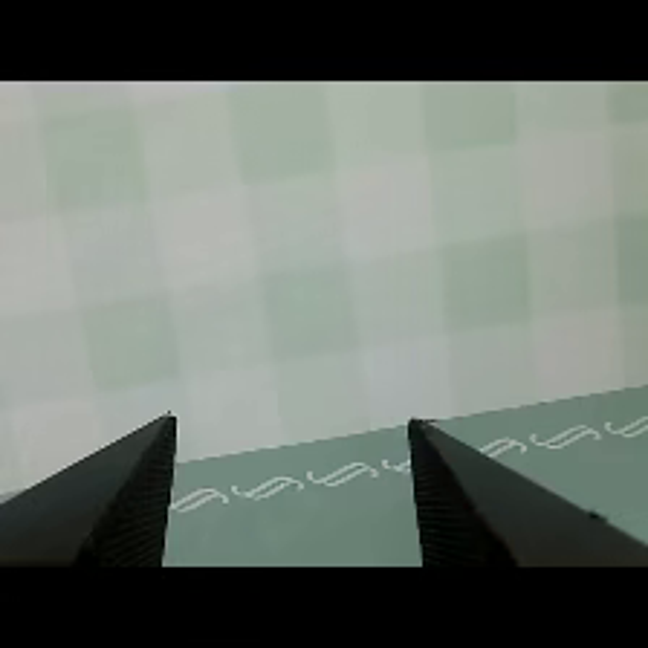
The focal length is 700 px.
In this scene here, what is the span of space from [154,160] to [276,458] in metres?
0.139

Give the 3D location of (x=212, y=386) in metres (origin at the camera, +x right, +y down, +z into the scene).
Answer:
(-0.039, 0.022, 0.304)

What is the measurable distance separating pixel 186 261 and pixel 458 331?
0.121 m

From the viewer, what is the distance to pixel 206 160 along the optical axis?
0.286 meters

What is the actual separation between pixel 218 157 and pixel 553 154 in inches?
5.51

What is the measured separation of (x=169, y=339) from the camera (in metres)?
0.299

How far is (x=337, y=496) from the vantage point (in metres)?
0.317

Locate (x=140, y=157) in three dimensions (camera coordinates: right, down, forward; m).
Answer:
(-0.066, -0.073, 0.285)

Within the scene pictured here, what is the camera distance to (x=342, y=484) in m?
0.316

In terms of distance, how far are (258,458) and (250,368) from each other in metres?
0.042

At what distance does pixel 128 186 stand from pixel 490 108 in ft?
0.500

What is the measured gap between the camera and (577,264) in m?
0.300

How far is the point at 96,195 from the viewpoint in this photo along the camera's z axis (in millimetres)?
287

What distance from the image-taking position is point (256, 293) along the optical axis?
0.974ft

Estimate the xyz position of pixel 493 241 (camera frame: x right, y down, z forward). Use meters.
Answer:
(0.082, -0.040, 0.297)

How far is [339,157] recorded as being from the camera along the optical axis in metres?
0.288

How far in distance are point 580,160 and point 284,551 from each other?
0.707 ft

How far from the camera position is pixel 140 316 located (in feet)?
0.975
